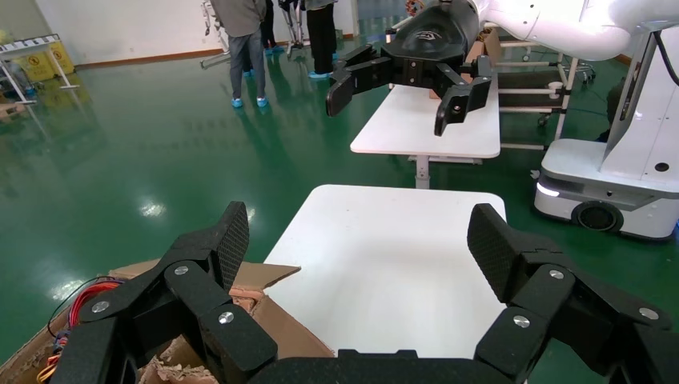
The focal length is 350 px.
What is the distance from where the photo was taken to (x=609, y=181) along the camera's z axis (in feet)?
5.648

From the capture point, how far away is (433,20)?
1.327 feet

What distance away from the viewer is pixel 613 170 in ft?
5.723

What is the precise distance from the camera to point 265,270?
1.850ft

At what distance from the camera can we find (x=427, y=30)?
0.394 m
